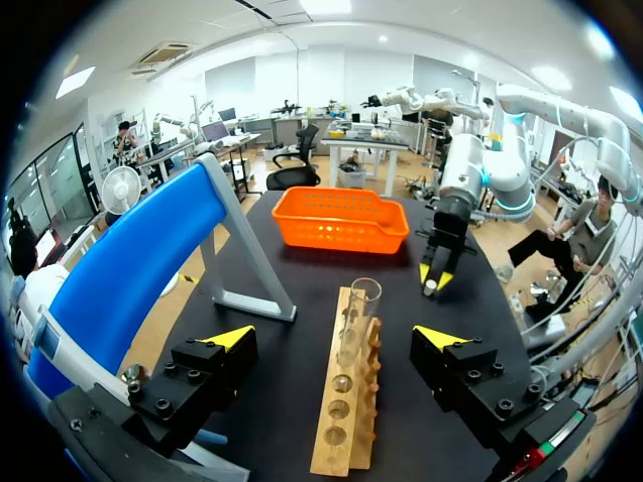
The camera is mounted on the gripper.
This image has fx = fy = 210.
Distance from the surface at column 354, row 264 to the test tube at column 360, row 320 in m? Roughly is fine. 0.30 metres
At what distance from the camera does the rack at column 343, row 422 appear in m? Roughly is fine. 0.15 metres
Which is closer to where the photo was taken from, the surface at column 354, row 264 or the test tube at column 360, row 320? The test tube at column 360, row 320
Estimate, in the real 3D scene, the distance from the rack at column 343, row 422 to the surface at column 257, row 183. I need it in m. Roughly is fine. 3.00 metres
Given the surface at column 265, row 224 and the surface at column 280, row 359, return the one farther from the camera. The surface at column 265, row 224
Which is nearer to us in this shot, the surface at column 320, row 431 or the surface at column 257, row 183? The surface at column 320, row 431
